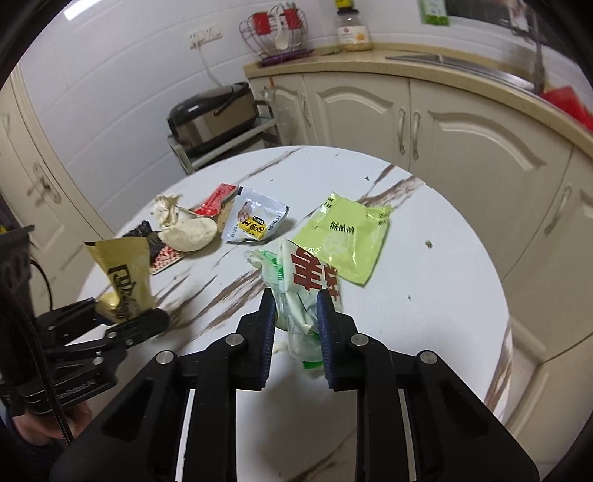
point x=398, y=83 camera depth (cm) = 44.6
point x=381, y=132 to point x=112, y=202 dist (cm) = 121.7
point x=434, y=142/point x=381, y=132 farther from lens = point x=381, y=132
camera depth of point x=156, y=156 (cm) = 91.3
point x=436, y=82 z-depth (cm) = 35.9
